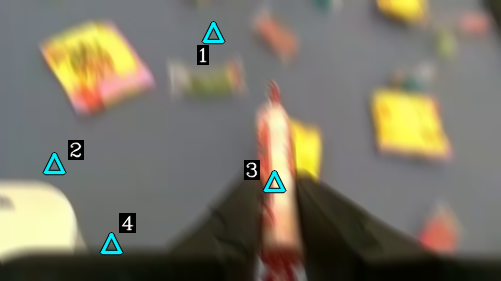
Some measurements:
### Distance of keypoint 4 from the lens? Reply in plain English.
Keypoint 4 appears at a camera distance of 24.2 centimetres.

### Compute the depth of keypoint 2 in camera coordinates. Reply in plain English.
The camera's distance to keypoint 2 comes out to 25.8 centimetres.

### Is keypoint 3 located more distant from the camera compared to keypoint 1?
no

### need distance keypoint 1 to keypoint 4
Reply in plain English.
The distance of keypoint 1 from keypoint 4 is about 24.2 centimetres.

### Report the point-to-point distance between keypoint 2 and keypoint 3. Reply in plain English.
The 3D distance between keypoint 2 and keypoint 3 comes to 22.8 centimetres.

